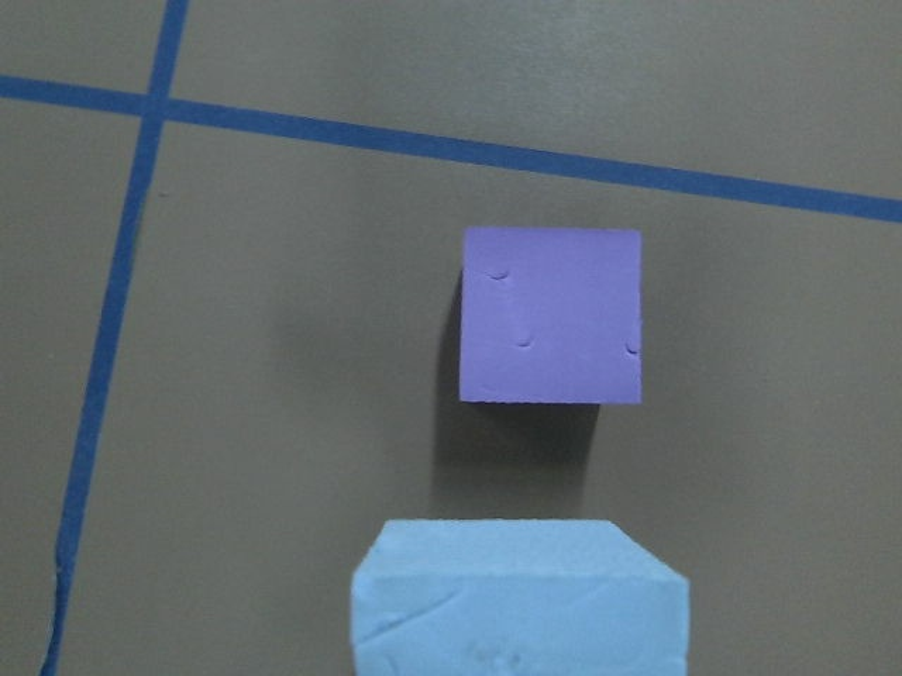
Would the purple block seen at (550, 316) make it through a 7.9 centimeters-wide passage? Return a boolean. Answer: True
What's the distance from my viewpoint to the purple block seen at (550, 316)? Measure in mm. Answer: I'd say 205 millimeters.
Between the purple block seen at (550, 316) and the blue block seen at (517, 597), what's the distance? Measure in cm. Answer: Around 10.7 centimeters, point to point.
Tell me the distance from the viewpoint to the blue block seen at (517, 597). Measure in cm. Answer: 11.4 centimeters from the camera.
